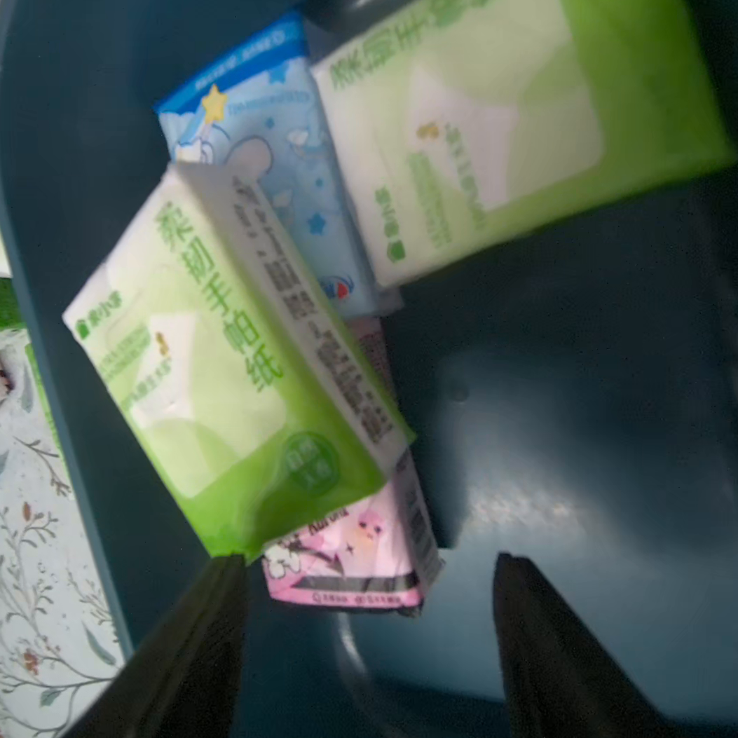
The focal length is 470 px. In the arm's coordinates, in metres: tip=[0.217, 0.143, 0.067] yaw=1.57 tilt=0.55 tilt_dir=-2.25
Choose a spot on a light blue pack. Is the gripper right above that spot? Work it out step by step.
Light blue pack: pixel (270, 146)
Going straight down, the gripper lands at: (444, 479)
Gap right in the picture ~ -0.038 m
Gap up in the picture ~ 0.087 m
Picture right, in the arm's axes = (cos(yaw), sin(yaw)) = (cos(1.57), sin(1.57)) = (0.001, 1.000)
Picture up, in the arm's axes = (-sin(yaw), cos(yaw)) = (-1.000, 0.001)
Move = gap right * picture right + gap up * picture up = -0.038 * (0.001, 1.000) + 0.087 * (-1.000, 0.001) = (-0.087, -0.038) m
Target = tip + move = (0.217, 0.143) + (-0.087, -0.038) = (0.130, 0.105) m
Distance to move = sqrt((-0.087)**2 + (-0.038)**2) = 0.095 m
Lined up (within 0.02 m)? 0.095 >= 0.02, so no
